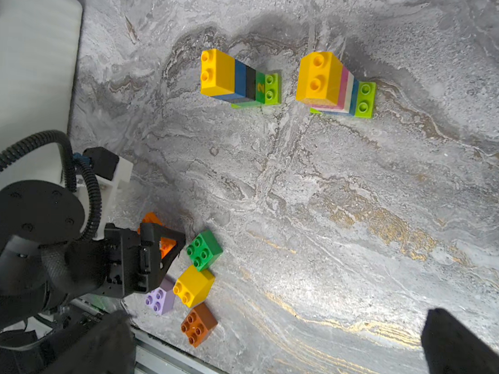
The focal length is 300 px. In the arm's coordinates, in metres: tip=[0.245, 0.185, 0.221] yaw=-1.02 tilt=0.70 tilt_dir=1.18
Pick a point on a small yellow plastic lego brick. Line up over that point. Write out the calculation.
Small yellow plastic lego brick: at (219, 64)
Going straight down, the gripper lands at: (383, 233)
Gap right in the image ~ -0.124 m
Gap up in the image ~ 0.141 m
Image right, in the arm's axes = (cos(yaw), sin(yaw)) = (cos(-1.02), sin(-1.02)) = (0.523, -0.852)
Image up, in the arm's axes = (-sin(yaw), cos(yaw)) = (0.852, 0.523)
Move = gap right * image right + gap up * image up = -0.124 * (0.523, -0.852) + 0.141 * (0.852, 0.523) = (0.055, 0.179) m
New position = tip + move = (0.245, 0.185) + (0.055, 0.179) = (0.300, 0.364) m
Distance to move = sqrt(0.055**2 + 0.179**2) = 0.187 m
Lined up before moving (within 0.02 m)? 0.187 >= 0.02, so no
